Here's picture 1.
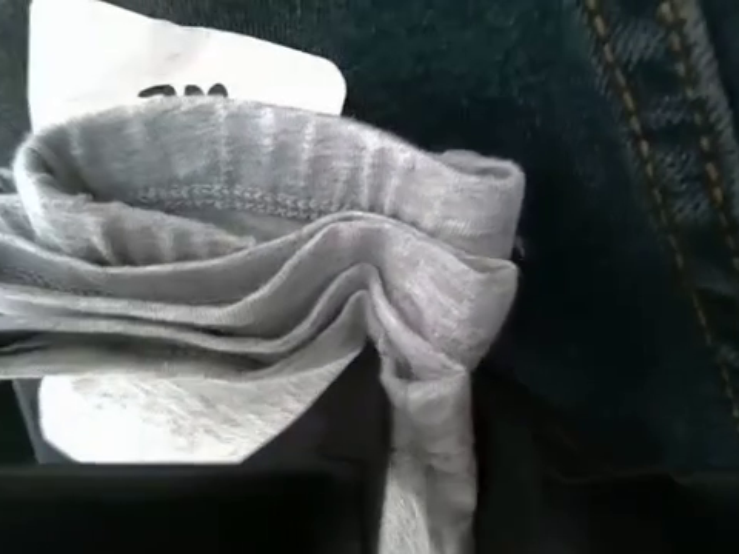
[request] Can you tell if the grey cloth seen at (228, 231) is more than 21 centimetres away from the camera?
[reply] no
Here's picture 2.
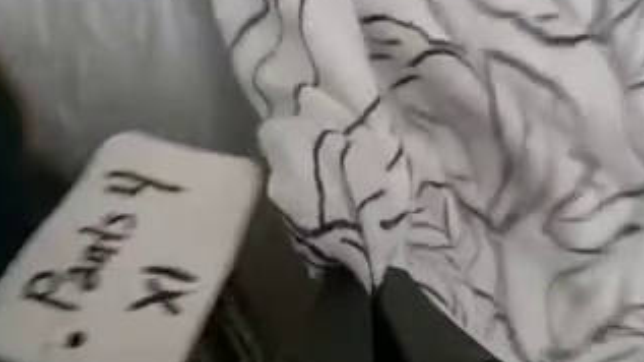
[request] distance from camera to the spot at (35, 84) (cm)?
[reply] The estimated depth of the spot at (35, 84) from the camera is 18.7 centimetres.
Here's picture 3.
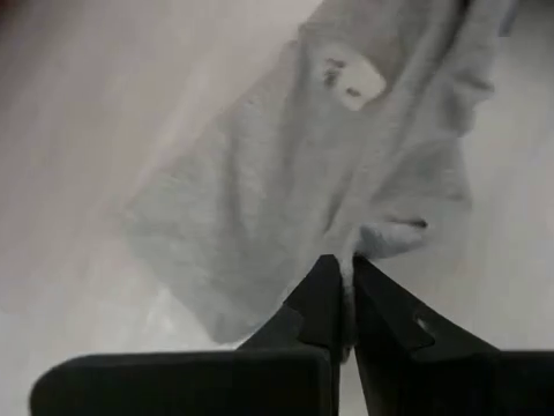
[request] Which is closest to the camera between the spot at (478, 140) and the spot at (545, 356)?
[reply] In this photo, of the spot at (478, 140) and the spot at (545, 356), the one closer to the camera is the spot at (545, 356).
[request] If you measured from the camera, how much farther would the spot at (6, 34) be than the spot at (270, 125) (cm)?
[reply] Measured from the camera, the spot at (6, 34) sits behind the spot at (270, 125) by 7.2 centimetres.
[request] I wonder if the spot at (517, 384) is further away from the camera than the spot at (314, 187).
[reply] no
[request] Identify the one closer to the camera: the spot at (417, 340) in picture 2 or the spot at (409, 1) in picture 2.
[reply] Between the spot at (417, 340) in picture 2 and the spot at (409, 1) in picture 2, the one that comes first in depth is the spot at (417, 340) in picture 2.
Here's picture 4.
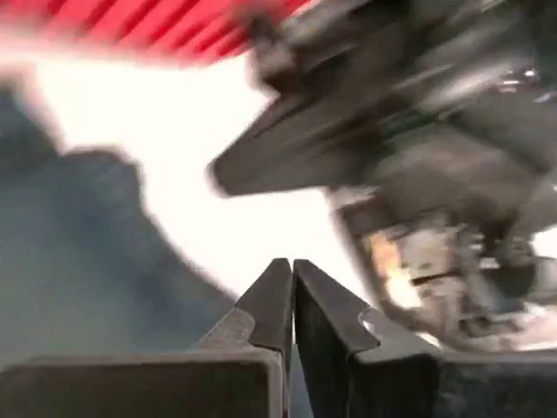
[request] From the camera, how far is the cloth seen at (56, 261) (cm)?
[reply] As far as I can tell, the cloth seen at (56, 261) is 23.7 centimetres from the camera.
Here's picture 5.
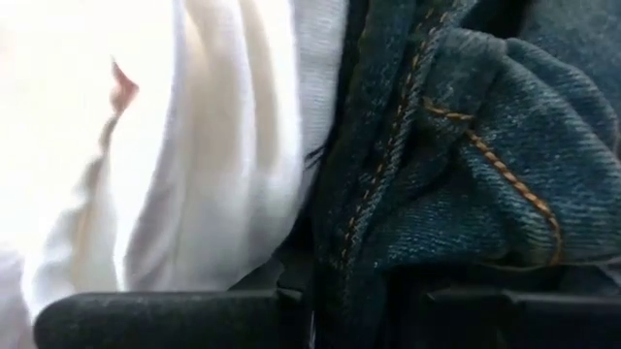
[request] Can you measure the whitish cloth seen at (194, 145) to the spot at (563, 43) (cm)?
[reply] The real-world distance between the whitish cloth seen at (194, 145) and the spot at (563, 43) is approximately 9.9 centimetres.
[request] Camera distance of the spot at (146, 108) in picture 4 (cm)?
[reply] Along the camera's viewing axis, the spot at (146, 108) in picture 4 is 35.7 centimetres out.
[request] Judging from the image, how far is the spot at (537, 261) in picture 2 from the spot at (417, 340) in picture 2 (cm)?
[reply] The spot at (537, 261) in picture 2 and the spot at (417, 340) in picture 2 are 12.2 centimetres apart.
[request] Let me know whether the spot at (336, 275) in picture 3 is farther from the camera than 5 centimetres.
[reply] yes
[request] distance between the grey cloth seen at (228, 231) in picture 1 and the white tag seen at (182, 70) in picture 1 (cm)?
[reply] The segment joining the grey cloth seen at (228, 231) in picture 1 and the white tag seen at (182, 70) in picture 1 has a length of 4.5 centimetres.
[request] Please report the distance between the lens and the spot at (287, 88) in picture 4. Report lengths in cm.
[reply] The picture puts the spot at (287, 88) in picture 4 at a depth of 18.9 centimetres.
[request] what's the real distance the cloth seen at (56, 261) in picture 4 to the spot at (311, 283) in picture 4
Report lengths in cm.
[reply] Taking depth into account, the cloth seen at (56, 261) in picture 4 and the spot at (311, 283) in picture 4 are 21.4 centimetres apart.
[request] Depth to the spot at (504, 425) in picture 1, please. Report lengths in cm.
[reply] The z-distance from the camera to the spot at (504, 425) in picture 1 is 6.9 centimetres.
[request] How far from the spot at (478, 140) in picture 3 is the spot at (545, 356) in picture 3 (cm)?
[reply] Between the spot at (545, 356) in picture 3 and the spot at (478, 140) in picture 3, the distance is 22.9 centimetres.
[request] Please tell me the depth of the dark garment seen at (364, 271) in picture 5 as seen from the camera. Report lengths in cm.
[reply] The distance from the camera to the dark garment seen at (364, 271) in picture 5 is 7.7 centimetres.
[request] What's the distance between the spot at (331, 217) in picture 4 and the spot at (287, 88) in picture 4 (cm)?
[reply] The distance of the spot at (331, 217) in picture 4 from the spot at (287, 88) in picture 4 is about 44.0 centimetres.
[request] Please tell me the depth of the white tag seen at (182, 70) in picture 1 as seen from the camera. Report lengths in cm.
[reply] The distance from the camera to the white tag seen at (182, 70) in picture 1 is 12.1 centimetres.
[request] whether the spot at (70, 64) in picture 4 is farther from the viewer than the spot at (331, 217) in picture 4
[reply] no
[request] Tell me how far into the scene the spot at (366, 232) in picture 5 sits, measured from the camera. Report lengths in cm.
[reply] The distance between the camera and the spot at (366, 232) in picture 5 comes out to 7.8 centimetres.
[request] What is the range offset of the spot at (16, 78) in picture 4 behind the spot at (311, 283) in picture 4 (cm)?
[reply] Seen from the camera, the spot at (16, 78) in picture 4 lies further off than the spot at (311, 283) in picture 4 by about 17.0 centimetres.
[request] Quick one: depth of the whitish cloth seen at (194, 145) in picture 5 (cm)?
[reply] The whitish cloth seen at (194, 145) in picture 5 is at a depth of 7.8 centimetres.
